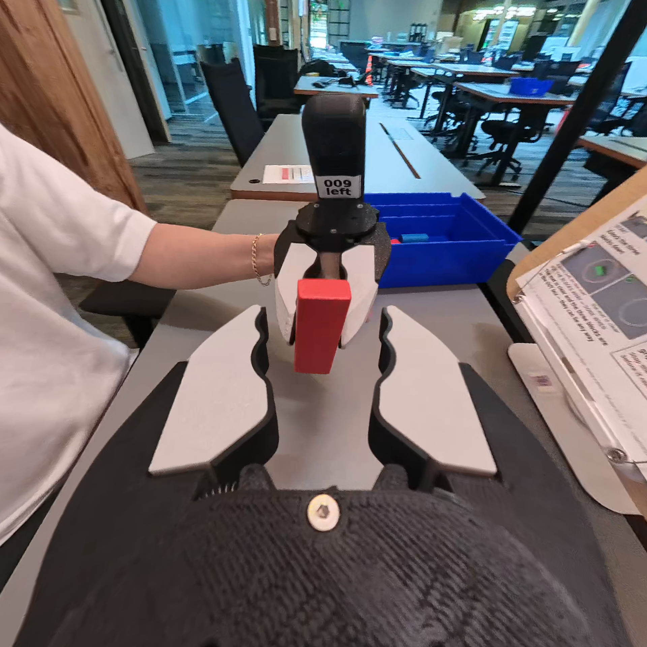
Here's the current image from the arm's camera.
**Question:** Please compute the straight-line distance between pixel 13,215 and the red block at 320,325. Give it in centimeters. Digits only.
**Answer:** 36.3

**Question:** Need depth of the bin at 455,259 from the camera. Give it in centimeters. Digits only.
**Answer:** 48.6

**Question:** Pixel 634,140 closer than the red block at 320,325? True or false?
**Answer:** false

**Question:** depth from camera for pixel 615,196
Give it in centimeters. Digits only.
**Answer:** 31.2

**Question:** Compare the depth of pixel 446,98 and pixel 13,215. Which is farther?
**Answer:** pixel 446,98

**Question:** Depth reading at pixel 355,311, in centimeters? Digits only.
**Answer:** 19.0

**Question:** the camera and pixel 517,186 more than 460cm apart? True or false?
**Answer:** false

